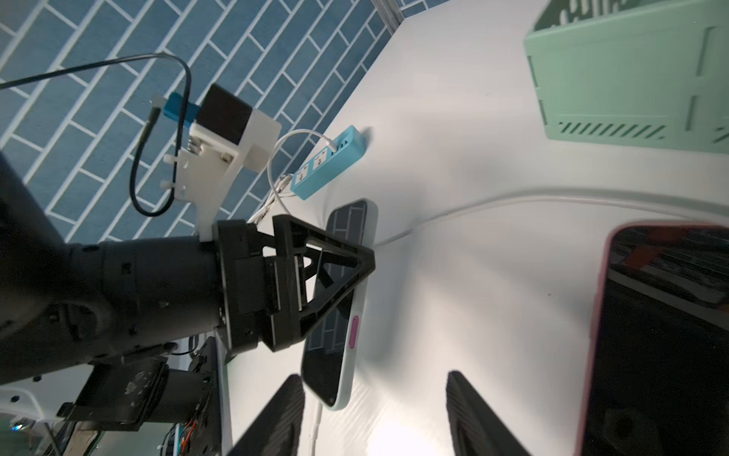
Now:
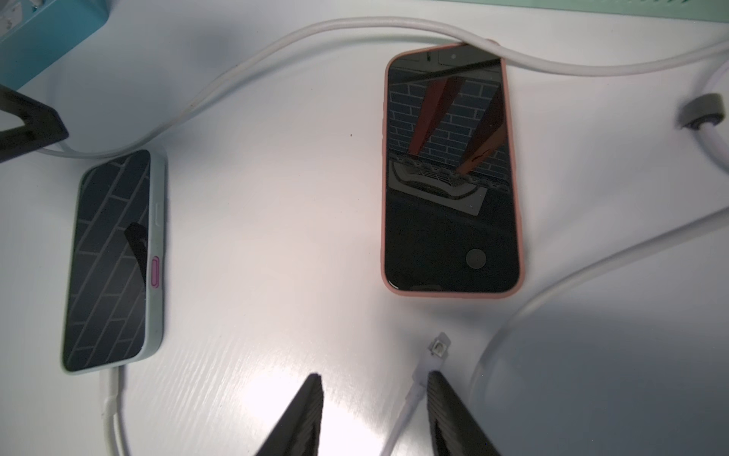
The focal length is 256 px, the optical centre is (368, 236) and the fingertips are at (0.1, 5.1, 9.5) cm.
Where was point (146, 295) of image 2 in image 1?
[345, 355]
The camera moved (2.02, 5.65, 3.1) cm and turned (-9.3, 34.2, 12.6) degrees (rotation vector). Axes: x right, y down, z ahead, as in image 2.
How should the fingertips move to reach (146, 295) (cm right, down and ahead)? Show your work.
Match in image 1: (345, 355)
Lens distortion: small, but non-square pixels can throw off triangulation
Depth ≈ 17.3 cm
Right of the camera ≈ -15.1 cm
Down from the camera ≈ 3.7 cm
From the fingertips = (right, down, depth) - fingertips = (-15.1, 3.7, 17.3) - (0.1, 5.1, 9.5) = (-15.2, -1.4, 7.8) cm
Is that point where the fingertips would close? no
